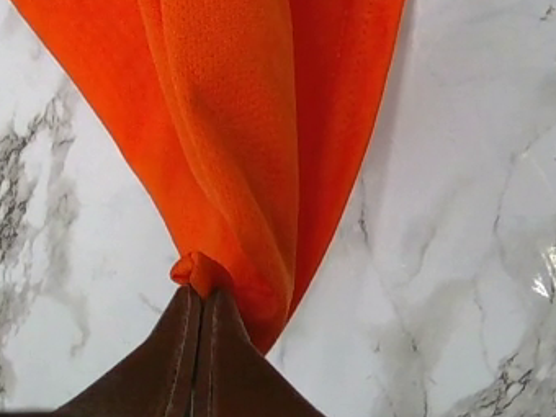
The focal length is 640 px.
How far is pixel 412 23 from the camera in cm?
20.8

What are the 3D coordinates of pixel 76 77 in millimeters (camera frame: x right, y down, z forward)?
(-76, -49, 238)

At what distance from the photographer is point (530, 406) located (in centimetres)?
24.4

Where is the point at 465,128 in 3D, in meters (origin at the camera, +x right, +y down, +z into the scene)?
(0.061, -0.026, 0.215)

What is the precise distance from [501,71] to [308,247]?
0.088 m

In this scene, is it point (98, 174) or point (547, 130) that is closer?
point (547, 130)

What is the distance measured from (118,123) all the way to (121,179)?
0.099 feet

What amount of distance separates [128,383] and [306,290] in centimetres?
16.8

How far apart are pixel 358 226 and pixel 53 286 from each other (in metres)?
0.148

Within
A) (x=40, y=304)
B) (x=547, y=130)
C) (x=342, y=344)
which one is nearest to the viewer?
(x=547, y=130)

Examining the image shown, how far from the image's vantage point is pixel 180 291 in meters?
0.138

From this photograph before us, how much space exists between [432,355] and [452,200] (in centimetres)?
6.4

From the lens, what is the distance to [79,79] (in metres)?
0.236

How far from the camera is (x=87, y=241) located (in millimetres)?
276

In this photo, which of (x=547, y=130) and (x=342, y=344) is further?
(x=342, y=344)

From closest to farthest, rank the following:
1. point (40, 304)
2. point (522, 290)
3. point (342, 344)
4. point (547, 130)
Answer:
1. point (547, 130)
2. point (522, 290)
3. point (342, 344)
4. point (40, 304)

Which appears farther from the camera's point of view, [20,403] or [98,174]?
[20,403]

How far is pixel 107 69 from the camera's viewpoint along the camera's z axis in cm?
22.9

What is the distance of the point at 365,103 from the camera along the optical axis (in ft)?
0.707

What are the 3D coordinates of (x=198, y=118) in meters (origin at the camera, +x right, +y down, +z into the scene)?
(-0.022, -0.024, 0.175)

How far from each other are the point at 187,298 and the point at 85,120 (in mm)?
145

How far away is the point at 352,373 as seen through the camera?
262 millimetres

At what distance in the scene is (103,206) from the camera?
0.267 m
